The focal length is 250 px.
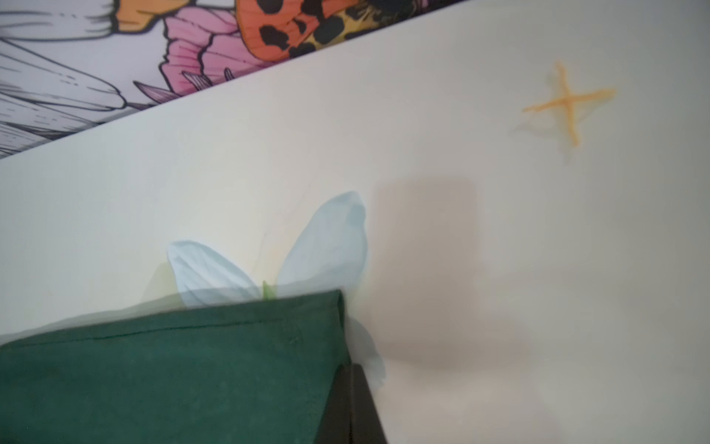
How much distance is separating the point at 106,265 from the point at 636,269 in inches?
10.03

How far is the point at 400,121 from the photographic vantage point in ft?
0.38

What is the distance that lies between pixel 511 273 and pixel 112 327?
8.14 inches

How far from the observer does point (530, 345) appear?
0.10m

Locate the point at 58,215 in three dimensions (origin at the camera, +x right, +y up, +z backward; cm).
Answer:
(-18.3, 1.0, -15.6)

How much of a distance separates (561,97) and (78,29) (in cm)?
21.3

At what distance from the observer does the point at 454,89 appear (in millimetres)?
111

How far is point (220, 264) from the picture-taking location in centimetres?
12.9

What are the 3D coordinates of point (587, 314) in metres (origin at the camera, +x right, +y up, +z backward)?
(0.091, -0.030, -0.095)

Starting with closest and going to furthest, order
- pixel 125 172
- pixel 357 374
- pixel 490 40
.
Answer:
pixel 357 374, pixel 490 40, pixel 125 172

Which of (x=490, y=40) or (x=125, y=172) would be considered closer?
(x=490, y=40)

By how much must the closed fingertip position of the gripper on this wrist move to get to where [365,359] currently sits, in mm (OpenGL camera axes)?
(7, -2, -16)

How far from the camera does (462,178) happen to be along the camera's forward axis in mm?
107

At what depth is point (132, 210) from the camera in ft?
0.47

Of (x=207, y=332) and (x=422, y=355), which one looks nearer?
(x=422, y=355)

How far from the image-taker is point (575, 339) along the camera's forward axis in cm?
9.5

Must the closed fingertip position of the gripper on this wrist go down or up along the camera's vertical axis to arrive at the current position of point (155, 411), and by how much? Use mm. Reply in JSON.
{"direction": "down", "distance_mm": 37}

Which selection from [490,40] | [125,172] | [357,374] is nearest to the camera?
[357,374]

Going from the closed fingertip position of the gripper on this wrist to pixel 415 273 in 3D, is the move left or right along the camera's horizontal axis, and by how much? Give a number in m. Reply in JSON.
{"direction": "right", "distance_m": 0.028}

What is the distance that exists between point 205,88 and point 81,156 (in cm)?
8.9

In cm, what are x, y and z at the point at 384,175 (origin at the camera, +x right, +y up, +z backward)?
(1.7, 2.4, -11.5)

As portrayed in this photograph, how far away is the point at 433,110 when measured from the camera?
0.11 m

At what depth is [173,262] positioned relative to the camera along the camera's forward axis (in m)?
0.14

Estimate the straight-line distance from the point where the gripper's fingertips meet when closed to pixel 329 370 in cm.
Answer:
2.0

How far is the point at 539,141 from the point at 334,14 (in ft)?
0.35

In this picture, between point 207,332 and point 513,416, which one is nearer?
point 513,416

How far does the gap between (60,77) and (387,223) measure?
18.8cm
